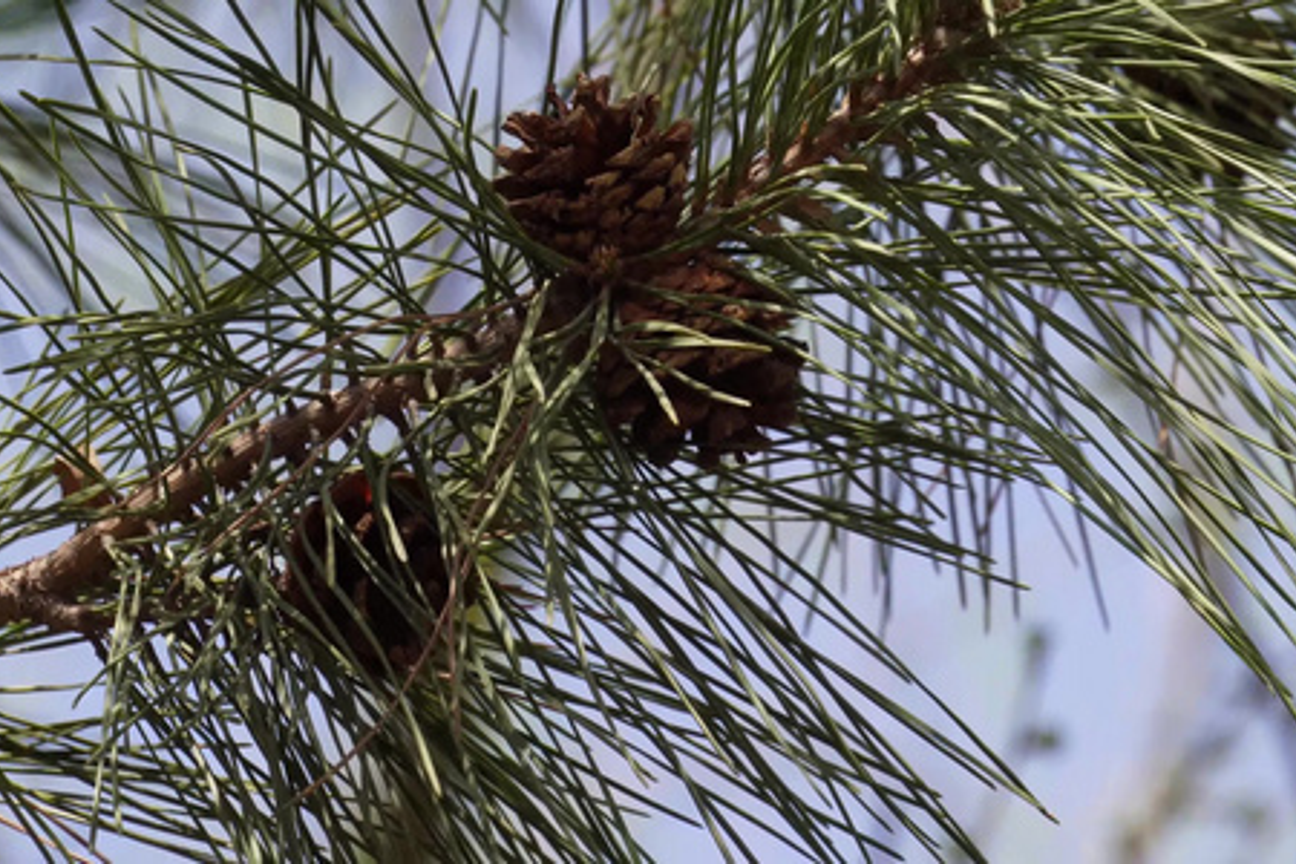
The small pine cone located at (698, 367) is at a depth of 72.9 centimeters.
The small pine cone located at (698, 367) lies at a distance from pixel (764, 620) of about 6.2 centimeters.
The vector from pixel (1029, 53) to pixel (594, 372) has a length of 14.6 centimeters.
Relative to the camera, pixel (1029, 53) sits at a depth of 78.7 centimeters.
The distance from the camera to pixel (594, 372) is 74.3 centimeters.
